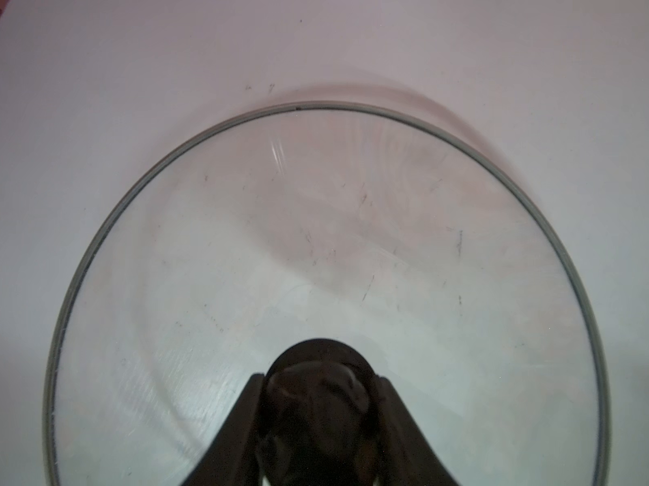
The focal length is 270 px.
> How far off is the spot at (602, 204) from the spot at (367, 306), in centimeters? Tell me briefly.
The estimated distance from the spot at (602, 204) to the spot at (367, 306) is 14.6 centimeters.
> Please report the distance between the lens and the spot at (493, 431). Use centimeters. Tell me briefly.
Seen from the camera, the spot at (493, 431) lies at a depth of 15.8 centimeters.
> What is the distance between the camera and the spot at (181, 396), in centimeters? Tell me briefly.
The z-distance from the camera to the spot at (181, 396) is 16.2 centimeters.
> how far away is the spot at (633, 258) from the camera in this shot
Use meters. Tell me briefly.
The z-distance from the camera to the spot at (633, 258) is 0.157 meters.
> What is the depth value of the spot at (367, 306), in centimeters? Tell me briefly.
Seen from the camera, the spot at (367, 306) lies at a depth of 15.9 centimeters.
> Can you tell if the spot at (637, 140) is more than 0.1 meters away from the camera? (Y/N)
Y.
